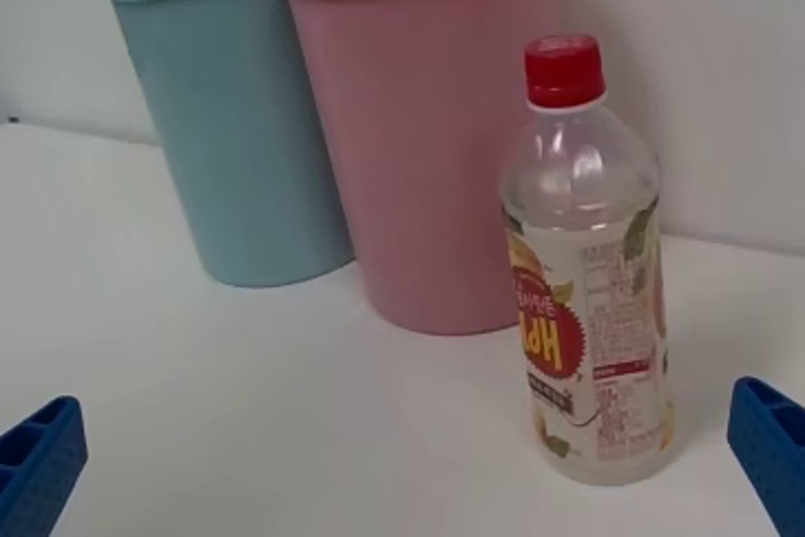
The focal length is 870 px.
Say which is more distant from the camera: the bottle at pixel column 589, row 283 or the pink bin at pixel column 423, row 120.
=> The pink bin
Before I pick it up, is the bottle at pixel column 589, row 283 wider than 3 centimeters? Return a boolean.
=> True
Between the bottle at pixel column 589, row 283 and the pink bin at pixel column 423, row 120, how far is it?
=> Around 151 millimeters
